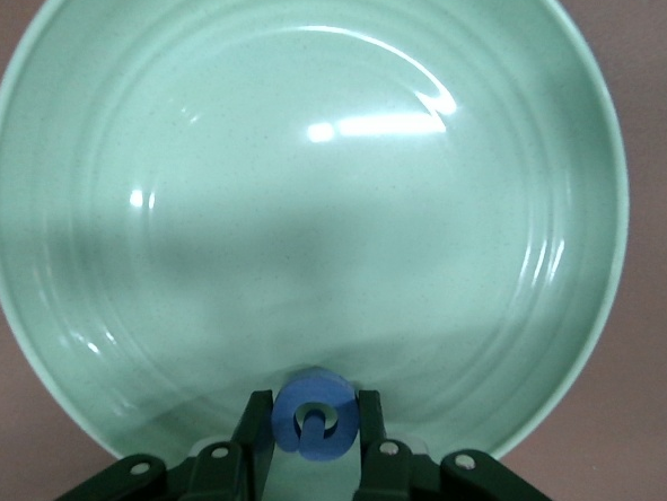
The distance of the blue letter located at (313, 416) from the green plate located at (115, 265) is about 9 centimeters.
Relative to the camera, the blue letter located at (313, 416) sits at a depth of 15 centimeters.
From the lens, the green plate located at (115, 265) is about 15 centimeters away.
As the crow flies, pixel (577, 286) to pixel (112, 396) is 16 centimeters.
